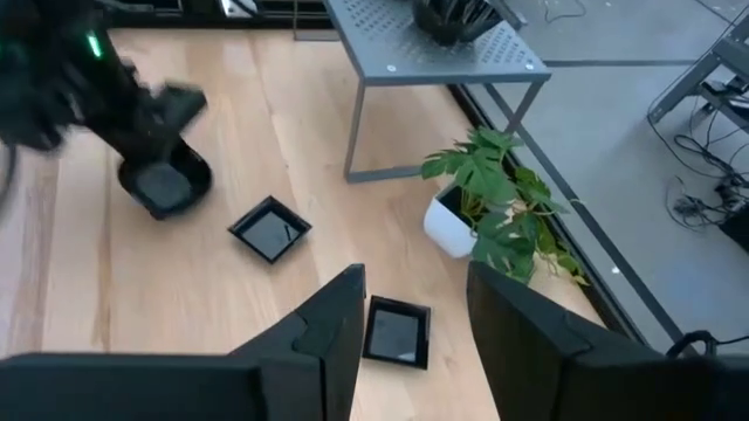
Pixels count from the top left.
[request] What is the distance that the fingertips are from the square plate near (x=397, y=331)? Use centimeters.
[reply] It's 27.9 cm.
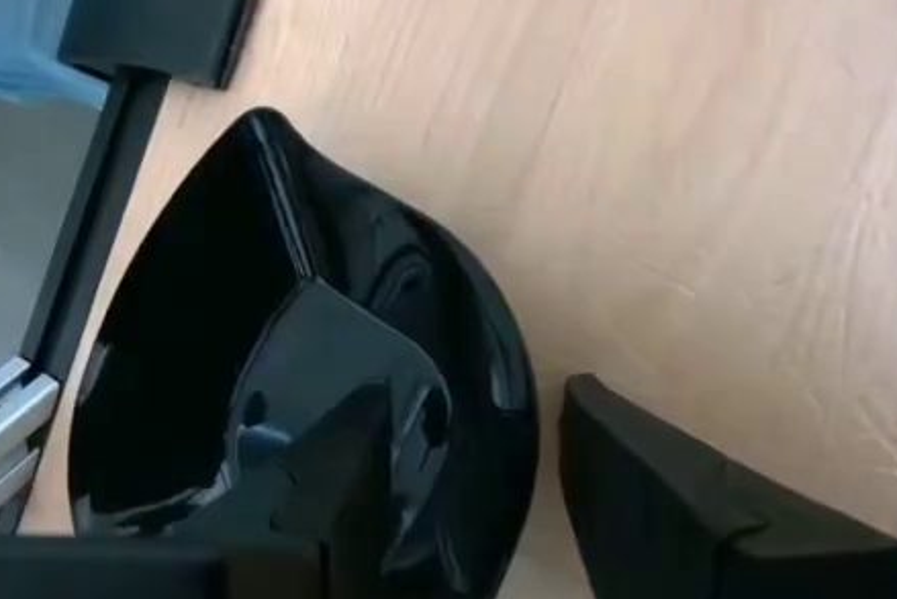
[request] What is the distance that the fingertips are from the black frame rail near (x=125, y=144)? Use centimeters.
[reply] It's 10.7 cm.
